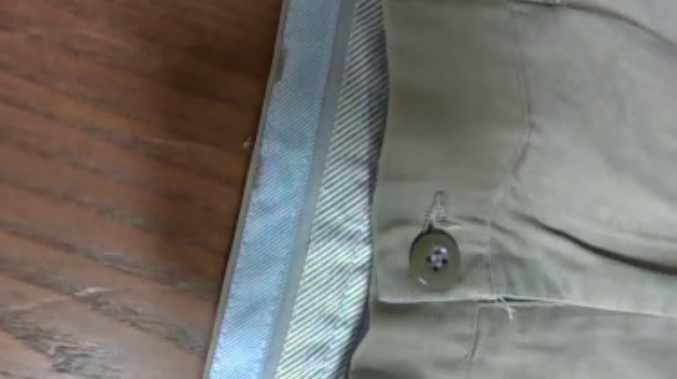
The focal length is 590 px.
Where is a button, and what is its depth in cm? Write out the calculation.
Pixel: (435, 255)
Opposite edges: (435, 230), (435, 289)
Span in pixels = 289 - 230 = 59 px
True span ≈ 1.8 cm
Depth = focal length × true span / span in pixels = 590 × 1.8 / 59 = 18.0 cm
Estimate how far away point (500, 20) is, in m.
0.178
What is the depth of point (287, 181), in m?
0.168
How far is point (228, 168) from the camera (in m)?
0.168
